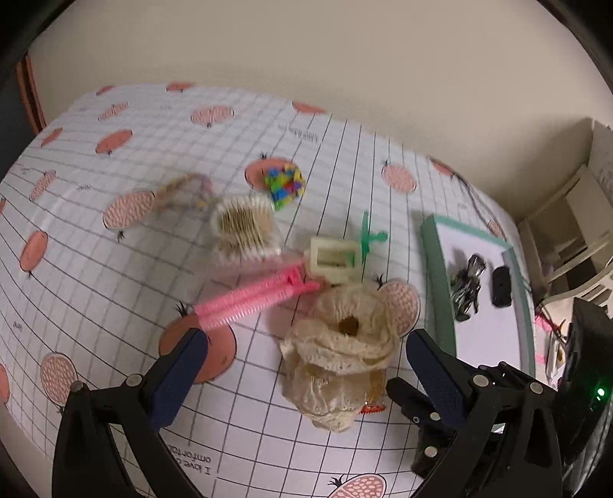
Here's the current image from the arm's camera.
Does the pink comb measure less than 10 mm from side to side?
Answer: No
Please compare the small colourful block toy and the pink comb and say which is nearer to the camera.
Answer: The pink comb
